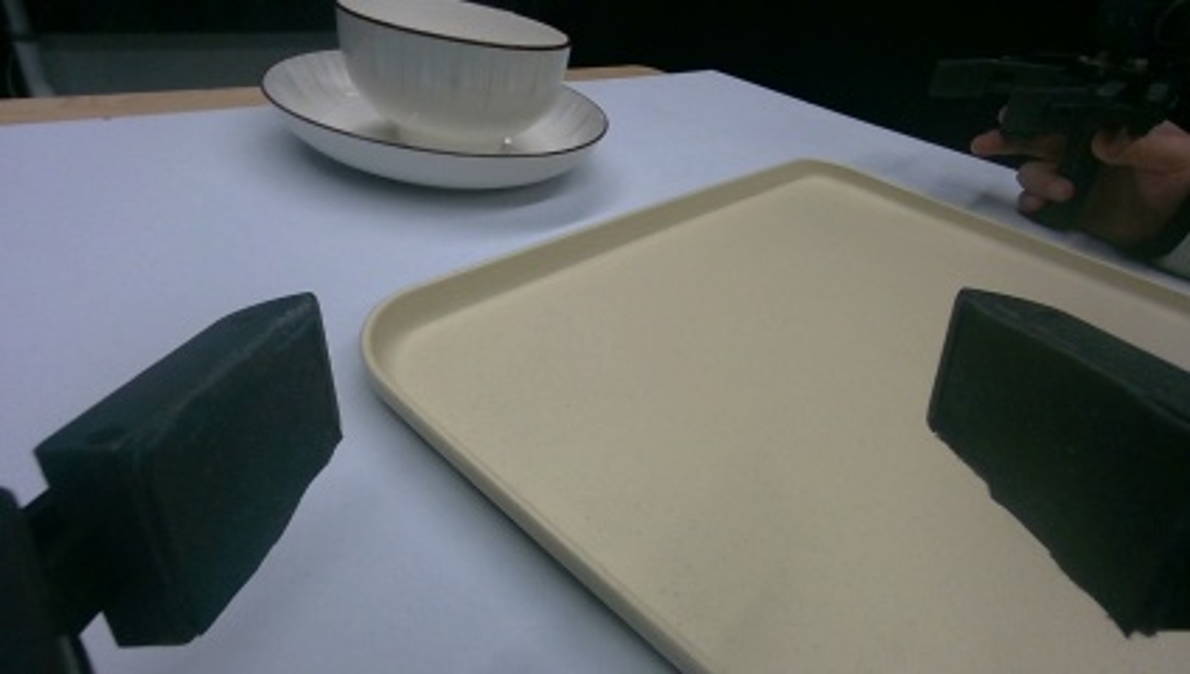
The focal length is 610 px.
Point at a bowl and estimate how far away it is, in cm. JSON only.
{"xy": [456, 63], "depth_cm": 26.3}
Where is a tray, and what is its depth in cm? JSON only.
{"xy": [663, 374], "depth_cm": 20.7}
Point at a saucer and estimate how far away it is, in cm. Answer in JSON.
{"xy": [447, 164], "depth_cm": 26.4}
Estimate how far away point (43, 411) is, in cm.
14.7
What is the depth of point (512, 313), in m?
0.220
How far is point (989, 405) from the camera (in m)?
0.080
